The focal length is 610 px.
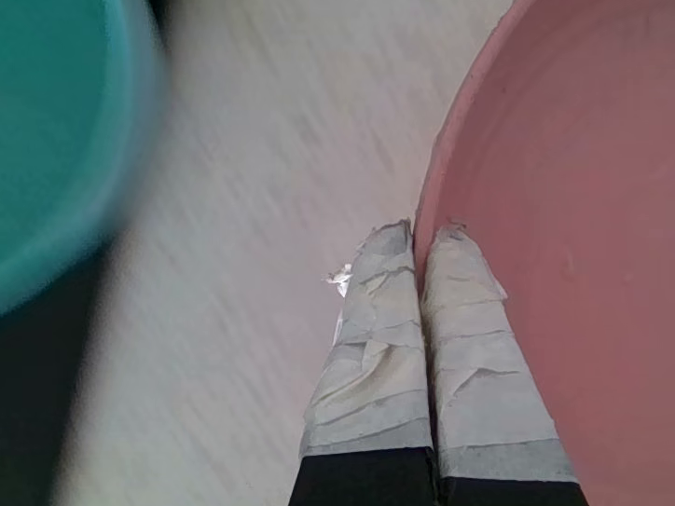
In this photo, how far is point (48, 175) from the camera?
0.19m

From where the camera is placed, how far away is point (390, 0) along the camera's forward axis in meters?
0.18

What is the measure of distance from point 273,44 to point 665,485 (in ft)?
0.60

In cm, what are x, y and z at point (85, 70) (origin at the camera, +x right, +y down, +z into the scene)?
(-7.6, -5.5, 18.7)

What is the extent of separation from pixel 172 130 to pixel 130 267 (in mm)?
45

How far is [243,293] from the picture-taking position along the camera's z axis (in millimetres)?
193

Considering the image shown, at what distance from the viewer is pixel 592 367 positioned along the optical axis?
7.18 inches

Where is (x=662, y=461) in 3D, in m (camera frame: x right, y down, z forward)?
(0.104, 0.067, 0.187)

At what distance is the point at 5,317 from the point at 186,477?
0.256 ft

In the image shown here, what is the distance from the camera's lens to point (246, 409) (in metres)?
0.20

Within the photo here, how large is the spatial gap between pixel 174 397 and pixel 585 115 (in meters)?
0.15

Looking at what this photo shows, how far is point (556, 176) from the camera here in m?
0.17

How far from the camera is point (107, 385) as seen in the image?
0.638 ft

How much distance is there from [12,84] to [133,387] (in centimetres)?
10.1

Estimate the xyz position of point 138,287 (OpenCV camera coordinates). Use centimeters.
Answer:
(-6.3, 1.1, 19.2)

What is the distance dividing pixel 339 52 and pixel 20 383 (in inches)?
5.66

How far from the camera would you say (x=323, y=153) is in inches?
7.43

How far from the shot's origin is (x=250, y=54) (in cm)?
18.4
